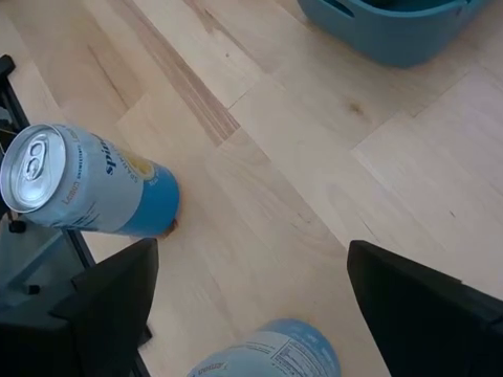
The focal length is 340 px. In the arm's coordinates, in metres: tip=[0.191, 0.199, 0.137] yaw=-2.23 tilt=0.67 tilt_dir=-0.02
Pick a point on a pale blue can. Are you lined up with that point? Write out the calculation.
Pale blue can: pixel (268, 351)
Where the gripper would land if lowered straight down: (327, 246)
Gap right in the picture ≈ -0.013 m
Gap up in the picture ≈ -0.047 m
Picture right, in the arm's axes = (cos(yaw), sin(yaw)) = (cos(-2.23), sin(-2.23)) = (-0.612, -0.790)
Picture up, in the arm's axes = (-sin(yaw), cos(yaw)) = (0.790, -0.612)
Move = gap right * picture right + gap up * picture up = -0.013 * (-0.612, -0.790) + (-0.047) * (0.790, -0.612) = (-0.029, 0.039) m
New position = tip + move = (0.191, 0.199) + (-0.029, 0.039) = (0.162, 0.238) m
Distance to move = sqrt((-0.029)^2 + 0.039^2) = 0.049 m
Lined up (within 0.02 m)? 0.049 >= 0.02, so no
